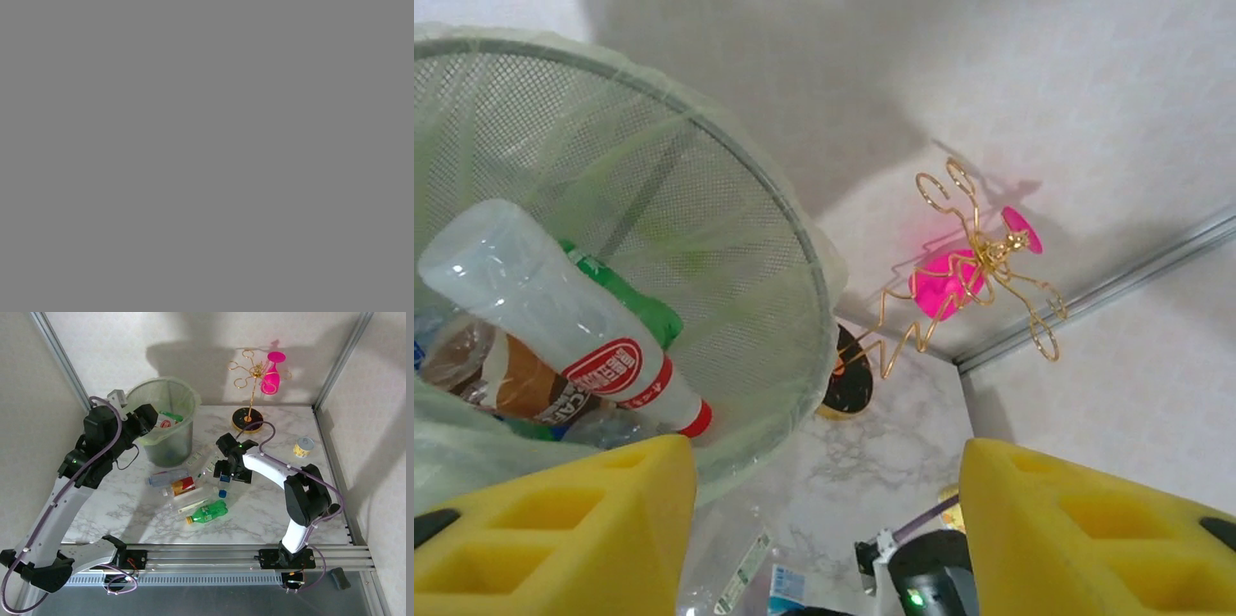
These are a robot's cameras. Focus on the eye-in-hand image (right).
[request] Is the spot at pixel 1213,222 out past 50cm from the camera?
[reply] Yes.
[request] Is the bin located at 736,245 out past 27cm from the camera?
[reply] Yes.
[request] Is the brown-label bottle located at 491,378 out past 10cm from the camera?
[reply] Yes.
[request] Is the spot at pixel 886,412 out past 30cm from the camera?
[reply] Yes.
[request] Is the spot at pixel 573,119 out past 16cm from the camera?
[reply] Yes.
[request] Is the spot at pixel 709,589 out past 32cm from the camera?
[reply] Yes.
